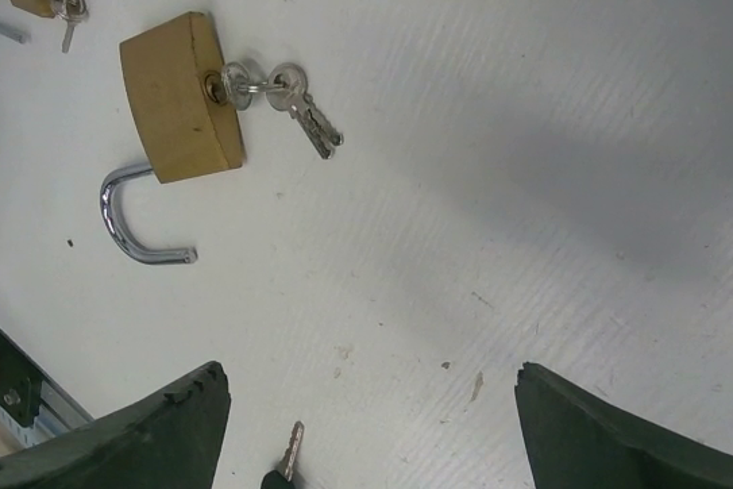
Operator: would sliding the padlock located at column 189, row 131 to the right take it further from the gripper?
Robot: no
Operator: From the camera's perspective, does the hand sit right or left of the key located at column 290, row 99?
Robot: right
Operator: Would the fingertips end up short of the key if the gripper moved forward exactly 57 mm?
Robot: yes
